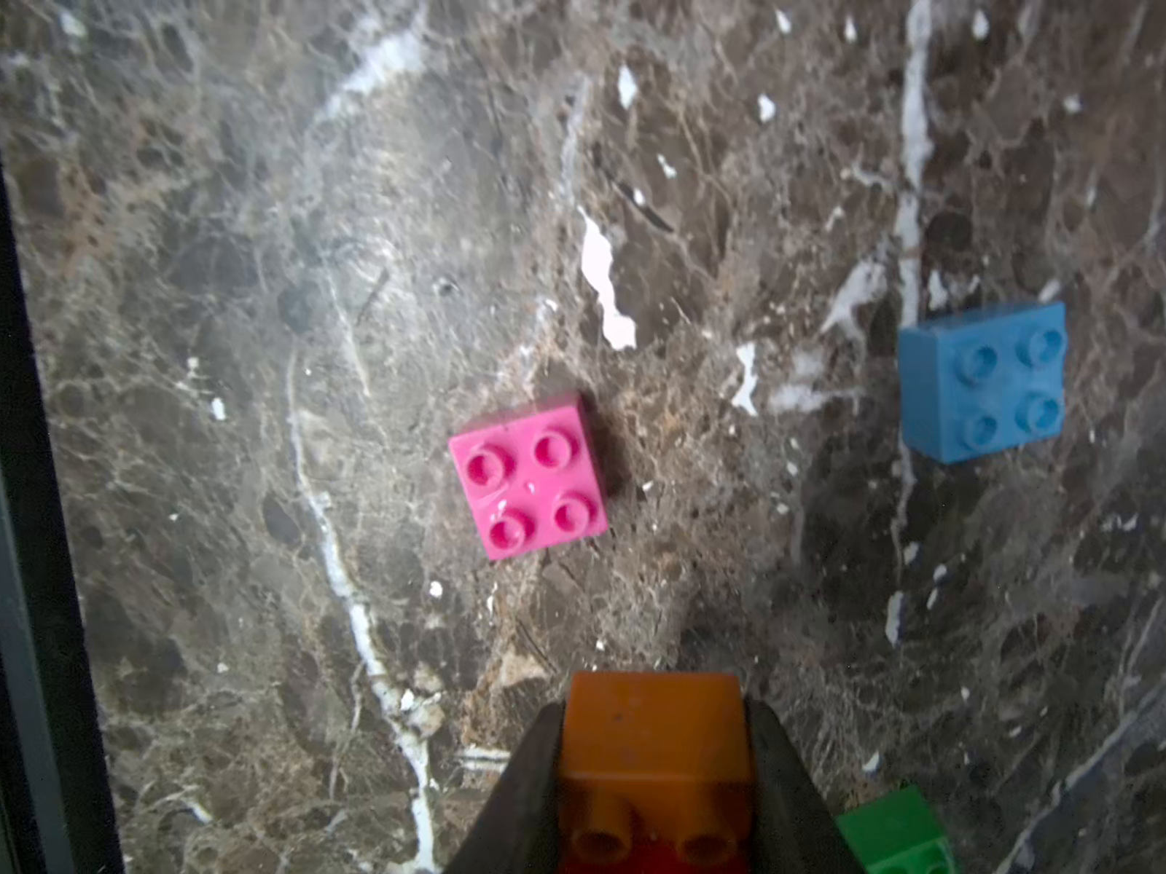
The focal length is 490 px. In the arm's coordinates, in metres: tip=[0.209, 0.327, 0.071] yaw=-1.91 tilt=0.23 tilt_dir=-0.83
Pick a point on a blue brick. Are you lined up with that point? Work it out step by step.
Blue brick: pixel (981, 382)
Spot straight below the gripper: (648, 729)
Offset right in the picture ≈ 0.085 m
Offset up in the picture ≈ 0.057 m
Picture right, in the arm's axes = (cos(yaw), sin(yaw)) = (cos(-1.91), sin(-1.91)) = (-0.333, -0.943)
Picture up, in the arm's axes = (-sin(yaw), cos(yaw)) = (0.943, -0.333)
Move = offset right · picture right + offset up · picture up = 0.085 · (-0.333, -0.943) + 0.057 · (0.943, -0.333) = (0.025, -0.099) m
New position = tip + move = (0.209, 0.327) + (0.025, -0.099) = (0.234, 0.228) m
Length of the move = √(0.025² + (-0.099)²) = 0.102 m
Lined up (within 0.02 m)? 0.102 ≥ 0.02, so no
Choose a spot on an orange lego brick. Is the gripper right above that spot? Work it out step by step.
Orange lego brick: pixel (656, 738)
Spot straight below the gripper: (648, 729)
Offset right in the picture ≈ 0.000 m
Offset up in the picture ≈ 0.010 m
Picture right, in the arm's axes = (cos(yaw), sin(yaw)) = (cos(-1.91), sin(-1.91)) = (-0.333, -0.943)
Picture up, in the arm's axes = (-sin(yaw), cos(yaw)) = (0.943, -0.333)
Move = offset right · picture right + offset up · picture up = 0.000 · (-0.333, -0.943) + 0.010 · (0.943, -0.333) = (0.009, -0.003) m
New position = tip + move = (0.209, 0.327) + (0.009, -0.003) = (0.218, 0.324) m
Length of the move = √(0.009² + (-0.003)²) = 0.009 m
Lined up (within 0.02 m)? 0.009 < 0.02, so yes
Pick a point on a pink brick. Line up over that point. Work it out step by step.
Pink brick: pixel (528, 476)
Spot straight below the gripper: (648, 729)
Offset right in the picture ≈ -0.026 m
Offset up in the picture ≈ 0.037 m
Picture right, in the arm's axes = (cos(yaw), sin(yaw)) = (cos(-1.91), sin(-1.91)) = (-0.333, -0.943)
Picture up, in the arm's axes = (-sin(yaw), cos(yaw)) = (0.943, -0.333)
Move = offset right · picture right + offset up · picture up = -0.026 · (-0.333, -0.943) + 0.037 · (0.943, -0.333) = (0.044, 0.012) m
New position = tip + move = (0.209, 0.327) + (0.044, 0.012) = (0.253, 0.339) m
Length of the move = √(0.044² + 0.012²) = 0.046 m
Lined up already (within 0.02 m)? 0.046 ≥ 0.02, so no
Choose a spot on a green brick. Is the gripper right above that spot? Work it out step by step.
Green brick: pixel (900, 832)
Spot straight below the gripper: (648, 729)
Offset right in the picture ≈ 0.096 m
Offset up in the picture ≈ -0.094 m
Picture right, in the arm's axes = (cos(yaw), sin(yaw)) = (cos(-1.91), sin(-1.91)) = (-0.333, -0.943)
Picture up, in the arm's axes = (-sin(yaw), cos(yaw)) = (0.943, -0.333)
Move = offset right · picture right + offset up · picture up = 0.096 · (-0.333, -0.943) + (-0.094) · (0.943, -0.333) = (-0.121, -0.059) m
New position = tip + move = (0.209, 0.327) + (-0.121, -0.059) = (0.088, 0.268) m
Length of the move = √((-0.121)² + (-0.059)²) = 0.135 m
Lined up (within 0.02 m)? 0.135 ≥ 0.02, so no
